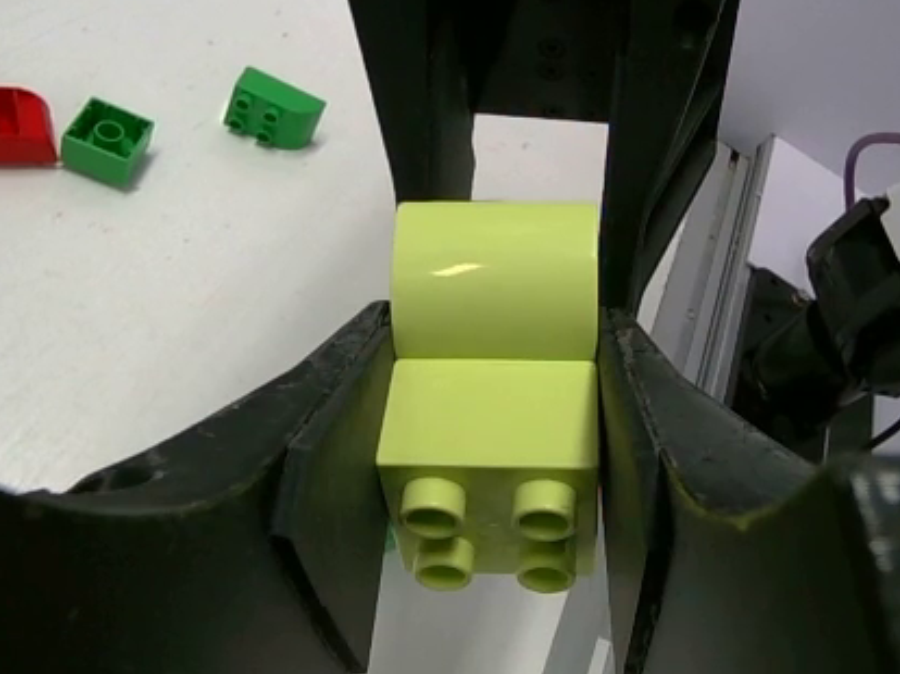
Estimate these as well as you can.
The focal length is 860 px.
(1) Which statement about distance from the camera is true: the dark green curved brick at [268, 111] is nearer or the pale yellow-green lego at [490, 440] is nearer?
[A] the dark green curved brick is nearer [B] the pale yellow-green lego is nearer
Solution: [B] the pale yellow-green lego is nearer
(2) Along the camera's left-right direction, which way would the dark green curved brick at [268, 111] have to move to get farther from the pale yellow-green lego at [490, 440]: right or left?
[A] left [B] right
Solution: [A] left
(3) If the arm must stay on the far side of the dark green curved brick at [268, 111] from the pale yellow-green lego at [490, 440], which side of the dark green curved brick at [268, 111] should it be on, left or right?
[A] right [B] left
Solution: [B] left
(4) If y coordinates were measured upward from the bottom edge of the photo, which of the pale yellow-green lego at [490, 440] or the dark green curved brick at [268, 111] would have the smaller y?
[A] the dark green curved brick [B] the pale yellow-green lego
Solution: [B] the pale yellow-green lego
